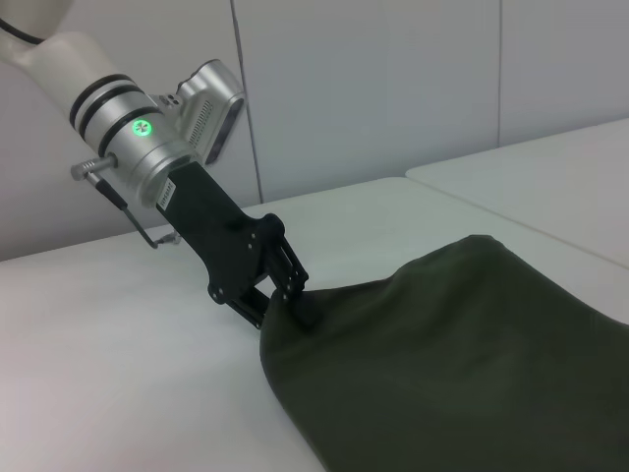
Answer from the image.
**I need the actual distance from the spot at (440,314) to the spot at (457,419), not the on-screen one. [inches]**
approx. 3.9 in

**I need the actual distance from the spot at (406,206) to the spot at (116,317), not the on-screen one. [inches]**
approx. 13.9 in

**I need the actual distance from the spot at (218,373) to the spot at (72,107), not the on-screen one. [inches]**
approx. 8.5 in

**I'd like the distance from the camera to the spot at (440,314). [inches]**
approx. 17.1 in

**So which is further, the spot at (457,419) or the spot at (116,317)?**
the spot at (116,317)

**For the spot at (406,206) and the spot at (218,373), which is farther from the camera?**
the spot at (406,206)

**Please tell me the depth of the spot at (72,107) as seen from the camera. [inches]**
approx. 16.9 in

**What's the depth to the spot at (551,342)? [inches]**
approx. 16.0 in

